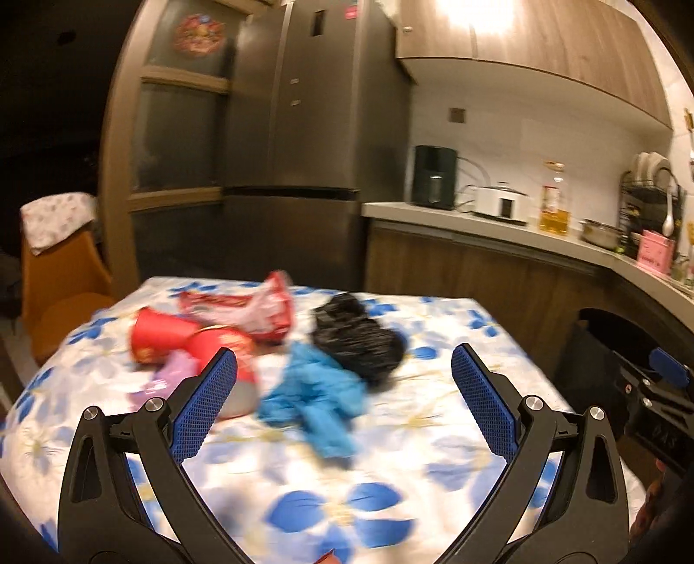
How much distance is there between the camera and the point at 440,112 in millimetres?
1190

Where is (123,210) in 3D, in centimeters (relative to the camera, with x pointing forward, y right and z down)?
(76.4, -89.1, -26.7)

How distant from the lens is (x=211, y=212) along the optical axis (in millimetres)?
1207

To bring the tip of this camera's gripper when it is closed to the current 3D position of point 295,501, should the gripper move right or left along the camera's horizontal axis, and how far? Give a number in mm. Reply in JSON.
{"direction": "left", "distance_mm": 35}

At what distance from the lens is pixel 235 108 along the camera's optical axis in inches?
39.07

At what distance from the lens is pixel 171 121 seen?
0.862 m

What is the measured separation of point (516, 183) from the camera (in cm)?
110.2

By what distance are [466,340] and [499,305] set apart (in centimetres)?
55.1

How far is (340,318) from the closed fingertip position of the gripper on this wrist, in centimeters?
19.5

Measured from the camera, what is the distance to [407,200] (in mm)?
1410

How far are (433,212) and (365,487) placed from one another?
0.862 metres

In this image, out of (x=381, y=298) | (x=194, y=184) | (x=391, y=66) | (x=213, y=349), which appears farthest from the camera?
(x=194, y=184)

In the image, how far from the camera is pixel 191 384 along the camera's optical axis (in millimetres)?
77

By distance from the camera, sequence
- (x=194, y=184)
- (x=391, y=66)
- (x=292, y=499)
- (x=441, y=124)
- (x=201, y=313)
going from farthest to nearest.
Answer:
1. (x=441, y=124)
2. (x=194, y=184)
3. (x=391, y=66)
4. (x=201, y=313)
5. (x=292, y=499)

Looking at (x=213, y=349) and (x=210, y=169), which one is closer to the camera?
(x=213, y=349)

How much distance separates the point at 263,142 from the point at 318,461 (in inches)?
43.23

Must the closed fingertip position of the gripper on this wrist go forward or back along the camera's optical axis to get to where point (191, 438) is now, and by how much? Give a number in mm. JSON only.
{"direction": "back", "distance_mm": 67}

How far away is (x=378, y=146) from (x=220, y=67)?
3.270ft

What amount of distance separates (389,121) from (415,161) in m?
0.230

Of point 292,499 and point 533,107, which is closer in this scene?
point 292,499

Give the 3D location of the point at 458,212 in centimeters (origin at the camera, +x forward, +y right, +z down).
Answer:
(113.2, 53.4, -30.0)

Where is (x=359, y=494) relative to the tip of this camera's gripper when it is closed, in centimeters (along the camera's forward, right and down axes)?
(1.8, 1.2, 13.0)

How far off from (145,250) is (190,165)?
18.27 inches

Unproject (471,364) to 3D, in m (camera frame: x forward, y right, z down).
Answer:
(0.090, 0.049, 0.034)

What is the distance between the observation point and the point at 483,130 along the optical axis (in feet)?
3.639

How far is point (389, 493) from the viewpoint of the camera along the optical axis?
0.150m

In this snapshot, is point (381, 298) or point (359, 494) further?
point (381, 298)
